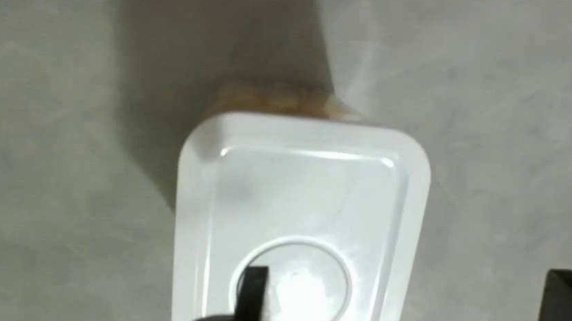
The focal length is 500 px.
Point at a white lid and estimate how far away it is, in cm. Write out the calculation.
Pixel: (304, 187)
Edges: (176, 216), (410, 269)
Span in the image = sqrt((410 - 176)**2 + (269 - 216)**2) = 240 px
True span ~ 10.5 cm
Distance = focal length * true span / span in the image = 500 * 10.5 / 240 = 21.9 cm
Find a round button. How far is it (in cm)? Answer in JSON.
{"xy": [307, 290], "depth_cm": 22.5}
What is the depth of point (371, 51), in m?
0.35
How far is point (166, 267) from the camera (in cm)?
39.0
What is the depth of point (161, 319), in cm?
40.8
